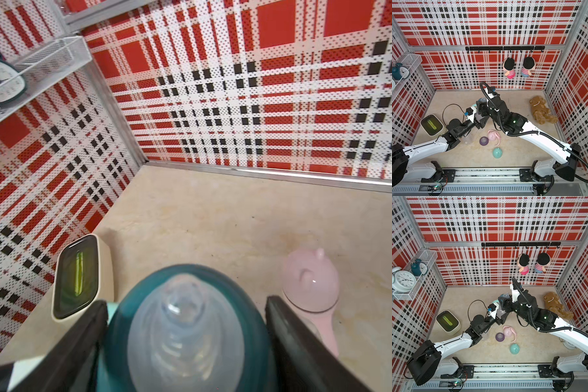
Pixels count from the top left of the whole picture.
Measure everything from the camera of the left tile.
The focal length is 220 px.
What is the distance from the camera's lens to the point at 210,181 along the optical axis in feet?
2.286

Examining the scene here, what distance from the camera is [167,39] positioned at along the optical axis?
0.519 metres

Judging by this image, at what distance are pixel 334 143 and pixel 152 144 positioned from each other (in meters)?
0.573

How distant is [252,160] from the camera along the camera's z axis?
708 millimetres

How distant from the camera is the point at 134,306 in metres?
0.082

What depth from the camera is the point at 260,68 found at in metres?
0.497

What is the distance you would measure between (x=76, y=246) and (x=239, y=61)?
0.587 m

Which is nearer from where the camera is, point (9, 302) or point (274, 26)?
point (274, 26)

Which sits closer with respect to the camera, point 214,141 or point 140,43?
point 140,43

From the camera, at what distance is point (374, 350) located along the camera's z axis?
357 millimetres

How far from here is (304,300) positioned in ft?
0.934

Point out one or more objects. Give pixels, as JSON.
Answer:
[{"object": "clear nipple", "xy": [184, 326]}]

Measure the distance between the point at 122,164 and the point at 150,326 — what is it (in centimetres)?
82.5

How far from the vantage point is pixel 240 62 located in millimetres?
500

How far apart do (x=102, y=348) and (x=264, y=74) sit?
0.560 m

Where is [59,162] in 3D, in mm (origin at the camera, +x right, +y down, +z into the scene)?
(-402, -91, 618)

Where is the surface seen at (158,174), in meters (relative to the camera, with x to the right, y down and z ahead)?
(-0.137, -0.072, 0.788)

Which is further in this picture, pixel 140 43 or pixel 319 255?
pixel 140 43
